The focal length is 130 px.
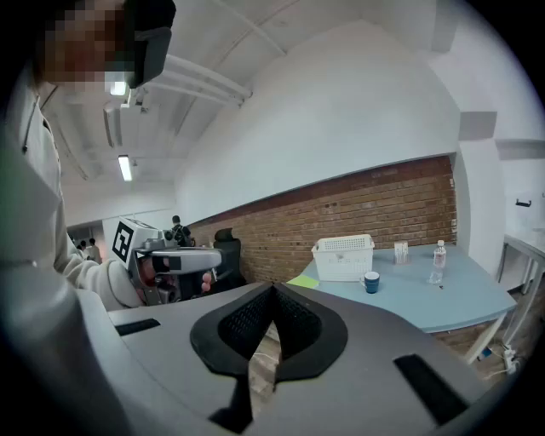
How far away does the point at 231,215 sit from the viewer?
2.02 m

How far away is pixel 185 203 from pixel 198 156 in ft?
4.60

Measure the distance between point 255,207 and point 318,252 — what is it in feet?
3.71

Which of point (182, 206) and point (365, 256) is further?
point (182, 206)

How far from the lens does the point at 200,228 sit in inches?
114.12

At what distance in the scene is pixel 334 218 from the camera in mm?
1098

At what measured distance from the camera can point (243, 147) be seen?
1412mm

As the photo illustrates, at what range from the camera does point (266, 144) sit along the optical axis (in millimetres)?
1218

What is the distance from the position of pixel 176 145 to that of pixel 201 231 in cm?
201.4

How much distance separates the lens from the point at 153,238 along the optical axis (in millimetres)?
176

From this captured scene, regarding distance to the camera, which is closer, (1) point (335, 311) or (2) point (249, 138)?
(1) point (335, 311)

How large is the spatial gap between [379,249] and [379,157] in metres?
0.72

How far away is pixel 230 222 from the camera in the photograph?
6.803 feet

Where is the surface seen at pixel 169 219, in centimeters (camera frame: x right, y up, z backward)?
(-302.9, -1.2, -316.2)

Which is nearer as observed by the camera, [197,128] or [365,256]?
[365,256]

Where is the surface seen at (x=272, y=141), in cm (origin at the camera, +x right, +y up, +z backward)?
(0.2, 77.1, -117.2)

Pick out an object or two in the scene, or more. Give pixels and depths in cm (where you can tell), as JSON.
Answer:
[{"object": "white basket", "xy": [343, 257], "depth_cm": 62.6}, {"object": "desk", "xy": [426, 298]}]

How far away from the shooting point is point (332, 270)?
0.68 m
